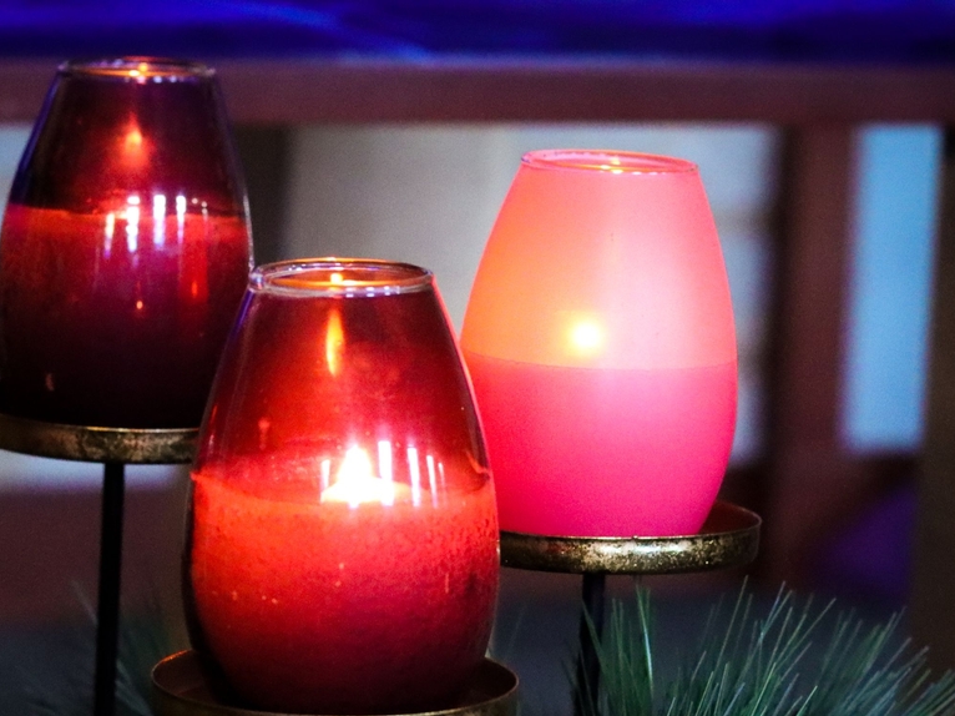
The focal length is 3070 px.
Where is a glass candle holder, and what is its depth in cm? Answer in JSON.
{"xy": [342, 499], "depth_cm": 83.6}
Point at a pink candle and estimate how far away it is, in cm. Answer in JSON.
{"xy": [602, 349], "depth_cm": 94.9}
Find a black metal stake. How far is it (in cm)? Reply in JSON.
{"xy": [105, 649], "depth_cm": 107.8}
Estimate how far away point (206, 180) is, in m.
1.00
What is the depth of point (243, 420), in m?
0.84
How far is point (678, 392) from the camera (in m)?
0.95
